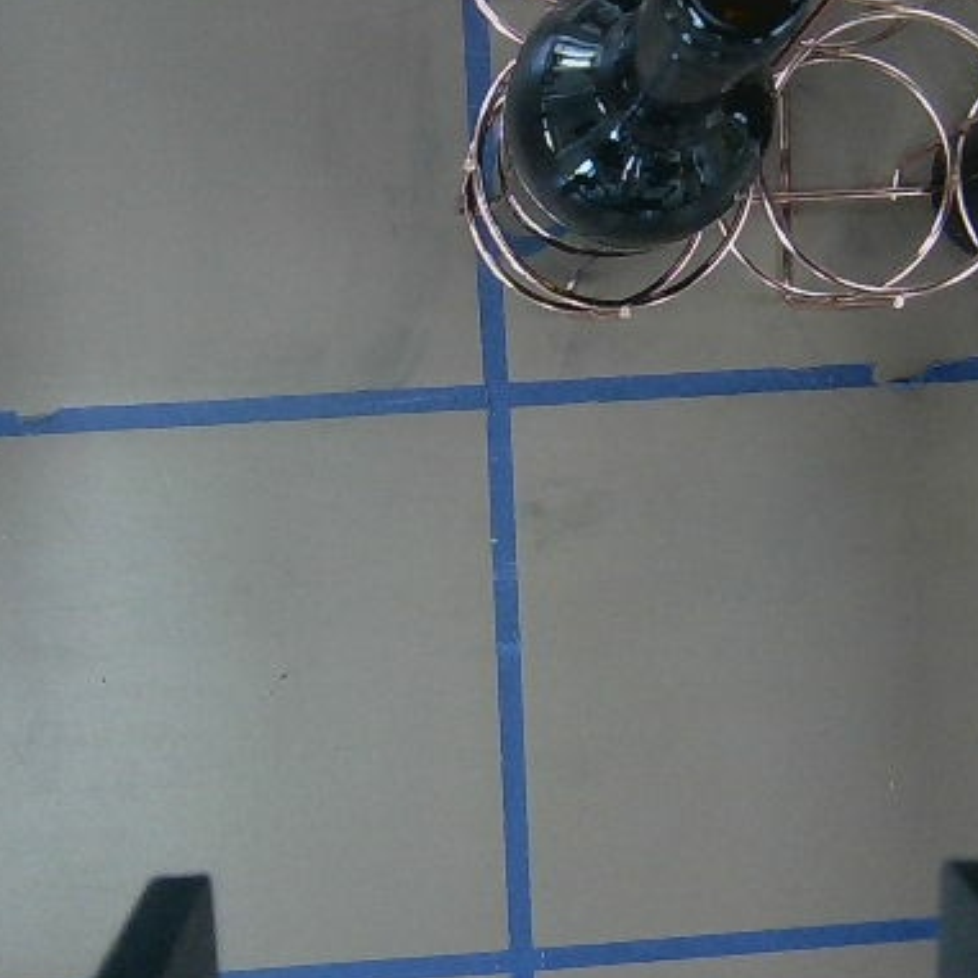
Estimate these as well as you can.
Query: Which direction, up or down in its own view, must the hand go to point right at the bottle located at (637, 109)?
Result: up
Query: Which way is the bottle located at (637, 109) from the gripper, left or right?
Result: right
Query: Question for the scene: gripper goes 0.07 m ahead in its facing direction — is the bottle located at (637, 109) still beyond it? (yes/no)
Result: yes
